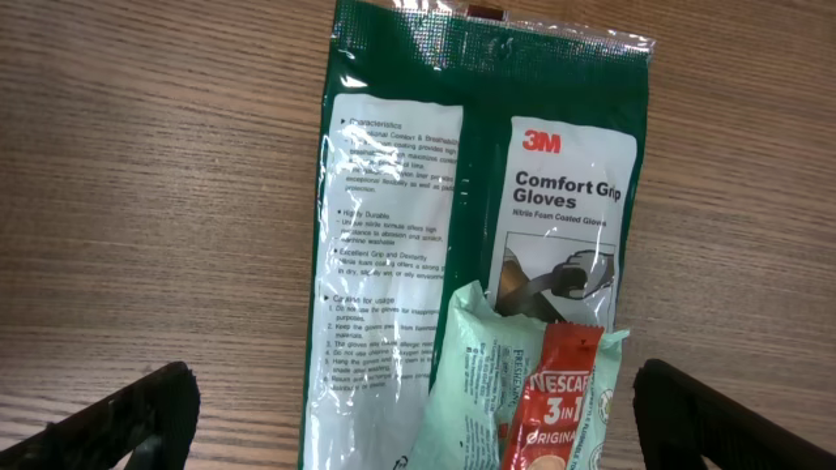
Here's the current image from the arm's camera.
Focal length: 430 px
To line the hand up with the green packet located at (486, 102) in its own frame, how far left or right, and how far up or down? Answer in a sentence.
The gripper should go 2.8 centimeters to the right and 4.6 centimeters up.
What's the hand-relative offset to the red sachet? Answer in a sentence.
4.1 centimeters to the right, 3.6 centimeters down and 2.2 centimeters forward to get there.
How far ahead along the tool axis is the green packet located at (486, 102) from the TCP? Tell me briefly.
10.6 centimeters along the approach axis.
